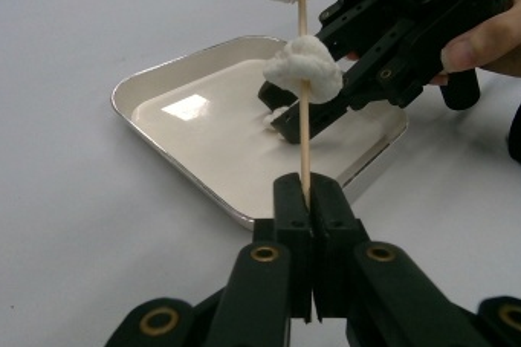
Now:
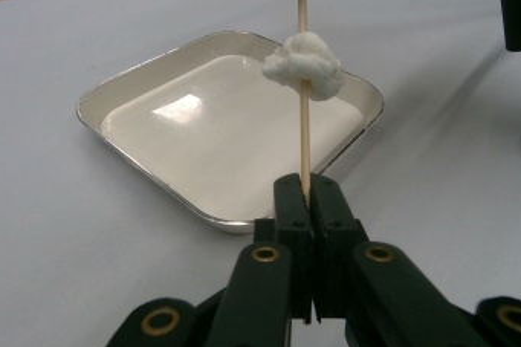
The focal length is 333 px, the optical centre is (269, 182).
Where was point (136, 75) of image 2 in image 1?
[168, 70]
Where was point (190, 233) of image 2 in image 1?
[214, 226]
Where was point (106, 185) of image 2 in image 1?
[134, 173]
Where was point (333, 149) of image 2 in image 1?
[355, 158]
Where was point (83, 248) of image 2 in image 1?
[111, 231]
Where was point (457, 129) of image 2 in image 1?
[474, 149]
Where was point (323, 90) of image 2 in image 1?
moved
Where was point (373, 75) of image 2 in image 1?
hidden
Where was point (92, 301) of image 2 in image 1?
[119, 283]
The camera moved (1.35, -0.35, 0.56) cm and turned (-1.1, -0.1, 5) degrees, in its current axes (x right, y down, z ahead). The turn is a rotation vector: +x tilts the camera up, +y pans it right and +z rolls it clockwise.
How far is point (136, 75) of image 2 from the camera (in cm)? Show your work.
In image 1: (168, 70)
Lens distortion: small
Without the rotation = (168, 70) rotated by (1.1, 0.1, -5) degrees = (158, 72)
Disparity in x = 158 − 136 = 22 px
Pixels from centre = 158 − 269 = -111 px
Depth = (focal length × move right − pixels from centre × move ahead) / disparity = (333 × 1.35 − (-111) × 0.56) / 22 = (449.55 − (-62.16)) / 22 = 511.71 / 22 = 23.3 cm
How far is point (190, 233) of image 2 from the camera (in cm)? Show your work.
In image 1: (214, 226)
Lens distortion: small
Without the rotation = (214, 226) rotated by (1.1, 0.1, -5) degrees = (218, 224)
Disparity in x = 218 − 190 = 28 px
Pixels from centre = 218 − 269 = -51 px
Depth = (focal length × move right − pixels from centre × move ahead) / disparity = (333 × 1.35 − (-51) × 0.56) / 28 = (449.55 − (-28.56)) / 28 = 478.11 / 28 = 17.1 cm
